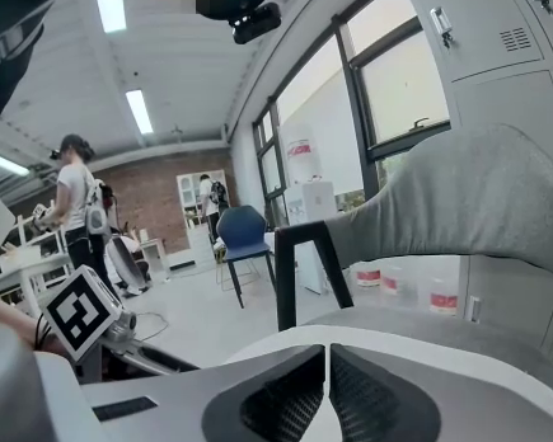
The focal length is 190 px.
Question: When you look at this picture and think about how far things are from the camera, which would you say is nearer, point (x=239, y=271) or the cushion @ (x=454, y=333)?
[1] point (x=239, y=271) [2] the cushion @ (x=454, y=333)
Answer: 2

